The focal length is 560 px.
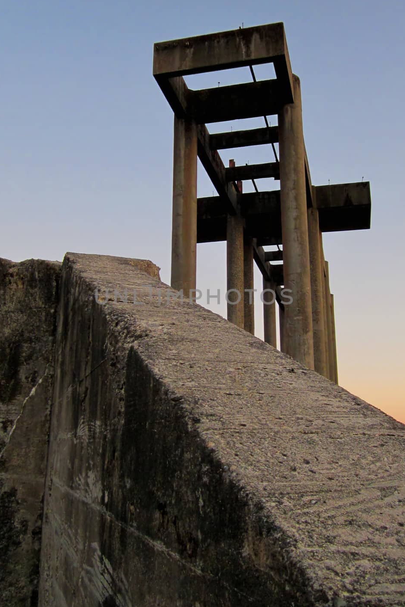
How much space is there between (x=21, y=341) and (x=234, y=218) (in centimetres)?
1397

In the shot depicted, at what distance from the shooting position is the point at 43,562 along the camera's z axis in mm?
3116

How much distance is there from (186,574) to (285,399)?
26.6 inches

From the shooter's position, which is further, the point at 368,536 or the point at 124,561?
the point at 124,561

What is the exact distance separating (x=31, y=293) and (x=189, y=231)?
9.63m

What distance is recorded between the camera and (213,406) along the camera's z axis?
1.73 m

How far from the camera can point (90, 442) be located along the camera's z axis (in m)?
2.38

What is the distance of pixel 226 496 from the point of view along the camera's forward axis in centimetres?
138

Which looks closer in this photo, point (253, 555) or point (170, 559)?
point (253, 555)

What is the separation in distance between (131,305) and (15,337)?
3.92 feet

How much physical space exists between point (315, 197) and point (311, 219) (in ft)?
2.18

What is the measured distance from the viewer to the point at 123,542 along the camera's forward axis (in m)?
1.89

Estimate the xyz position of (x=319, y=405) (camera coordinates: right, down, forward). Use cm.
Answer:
(40, 35, 192)

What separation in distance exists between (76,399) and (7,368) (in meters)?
0.90

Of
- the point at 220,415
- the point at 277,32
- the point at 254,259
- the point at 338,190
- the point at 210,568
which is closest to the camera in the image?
the point at 210,568

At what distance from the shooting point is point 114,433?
6.92 feet

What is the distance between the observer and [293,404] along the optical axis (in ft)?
6.20

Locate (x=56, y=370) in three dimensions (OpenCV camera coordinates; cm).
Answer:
(-89, 41, 337)

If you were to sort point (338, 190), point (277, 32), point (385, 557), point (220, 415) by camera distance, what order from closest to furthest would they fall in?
1. point (385, 557)
2. point (220, 415)
3. point (277, 32)
4. point (338, 190)

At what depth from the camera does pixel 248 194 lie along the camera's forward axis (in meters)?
17.1

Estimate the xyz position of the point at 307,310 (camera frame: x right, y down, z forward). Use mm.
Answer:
(2403, 151, 12816)

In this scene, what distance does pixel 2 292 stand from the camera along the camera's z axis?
11.5 feet

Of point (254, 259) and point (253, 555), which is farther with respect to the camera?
point (254, 259)
